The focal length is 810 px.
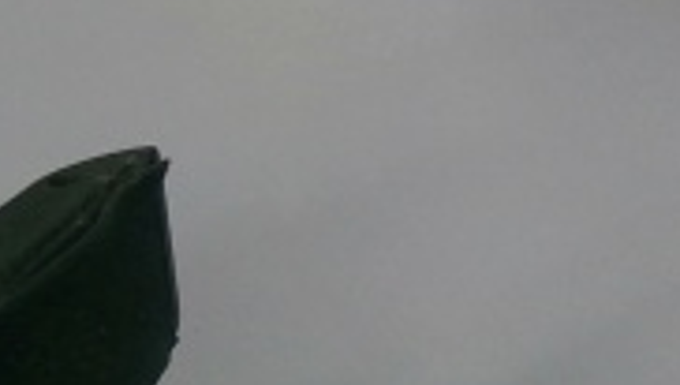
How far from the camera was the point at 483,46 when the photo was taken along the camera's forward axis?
24.3cm

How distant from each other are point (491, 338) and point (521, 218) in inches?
1.38

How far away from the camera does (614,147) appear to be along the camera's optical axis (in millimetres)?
213

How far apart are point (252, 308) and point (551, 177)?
0.081 metres

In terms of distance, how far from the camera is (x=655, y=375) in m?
0.167

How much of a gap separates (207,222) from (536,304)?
0.080 metres

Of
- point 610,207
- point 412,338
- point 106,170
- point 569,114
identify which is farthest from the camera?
point 569,114

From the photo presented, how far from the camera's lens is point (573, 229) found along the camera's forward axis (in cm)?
19.4

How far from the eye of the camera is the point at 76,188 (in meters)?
0.083

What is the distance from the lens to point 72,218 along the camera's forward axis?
3.07 inches

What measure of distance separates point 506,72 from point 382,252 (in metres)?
0.075

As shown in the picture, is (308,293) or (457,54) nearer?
(308,293)

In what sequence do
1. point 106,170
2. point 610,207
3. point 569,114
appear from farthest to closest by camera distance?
point 569,114 → point 610,207 → point 106,170

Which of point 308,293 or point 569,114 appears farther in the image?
point 569,114

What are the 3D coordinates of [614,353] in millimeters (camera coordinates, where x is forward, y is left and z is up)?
(171, -59, -35)

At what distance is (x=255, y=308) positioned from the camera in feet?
0.604

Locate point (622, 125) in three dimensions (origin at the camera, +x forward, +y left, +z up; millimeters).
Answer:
(218, -79, 19)

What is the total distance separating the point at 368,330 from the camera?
17.9 cm

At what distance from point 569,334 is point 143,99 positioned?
130 millimetres

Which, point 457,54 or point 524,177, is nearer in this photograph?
point 524,177

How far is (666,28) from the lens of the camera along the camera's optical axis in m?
0.248

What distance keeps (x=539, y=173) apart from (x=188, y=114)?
9.5 cm

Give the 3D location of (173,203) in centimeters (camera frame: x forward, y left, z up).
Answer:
(20.6, 3.9, -0.2)
